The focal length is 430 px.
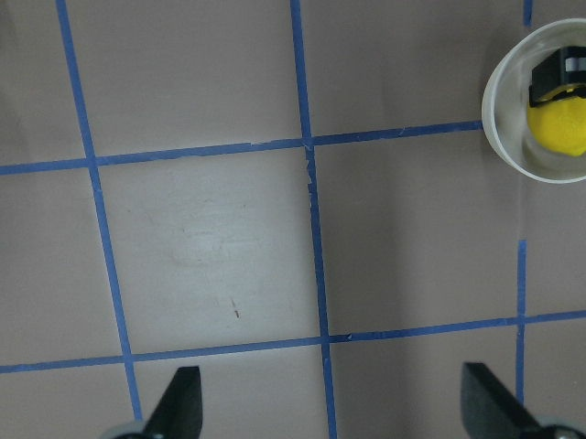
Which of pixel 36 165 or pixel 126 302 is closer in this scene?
pixel 36 165

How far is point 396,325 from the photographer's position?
0.539m

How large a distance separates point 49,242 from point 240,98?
0.281 metres

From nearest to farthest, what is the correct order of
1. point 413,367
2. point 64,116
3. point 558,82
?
1. point 558,82
2. point 64,116
3. point 413,367

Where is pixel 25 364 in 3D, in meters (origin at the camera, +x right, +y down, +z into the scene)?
(-0.352, 0.187, 0.545)

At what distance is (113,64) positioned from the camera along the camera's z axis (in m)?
0.449

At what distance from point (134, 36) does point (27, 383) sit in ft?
1.494

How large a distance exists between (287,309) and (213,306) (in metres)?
0.091

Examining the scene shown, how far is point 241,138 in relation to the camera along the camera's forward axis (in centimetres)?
47.3

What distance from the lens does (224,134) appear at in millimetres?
471

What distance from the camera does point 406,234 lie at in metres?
0.507

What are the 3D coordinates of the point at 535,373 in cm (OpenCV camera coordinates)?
(31.0, 20.6, 56.4)

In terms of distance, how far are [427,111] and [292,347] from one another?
1.069 ft

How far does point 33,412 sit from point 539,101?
0.720 metres

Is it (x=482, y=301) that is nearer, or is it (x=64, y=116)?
(x=64, y=116)

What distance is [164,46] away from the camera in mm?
445

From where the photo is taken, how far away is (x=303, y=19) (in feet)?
1.442

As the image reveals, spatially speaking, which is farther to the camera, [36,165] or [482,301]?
[482,301]

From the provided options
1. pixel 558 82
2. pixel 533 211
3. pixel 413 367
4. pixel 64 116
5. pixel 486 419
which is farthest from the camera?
pixel 413 367

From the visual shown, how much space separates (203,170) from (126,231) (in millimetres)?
118

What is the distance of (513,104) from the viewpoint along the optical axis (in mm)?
465

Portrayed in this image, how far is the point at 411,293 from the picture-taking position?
528mm

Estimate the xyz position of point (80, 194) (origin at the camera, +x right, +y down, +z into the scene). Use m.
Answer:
(-0.250, -0.027, 0.485)
